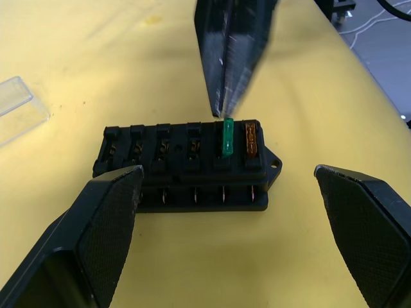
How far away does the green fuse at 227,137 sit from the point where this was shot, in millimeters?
131 mm or so.
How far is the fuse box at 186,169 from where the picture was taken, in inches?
Somewhere near 5.1 in.
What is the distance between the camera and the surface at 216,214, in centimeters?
Close to 14.3 cm.
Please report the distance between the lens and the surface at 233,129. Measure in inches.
The surface at 233,129 sits about 5.5 in away.
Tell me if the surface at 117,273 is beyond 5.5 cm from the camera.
Yes.
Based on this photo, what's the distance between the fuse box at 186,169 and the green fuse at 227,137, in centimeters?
Estimated: 2.7 cm.
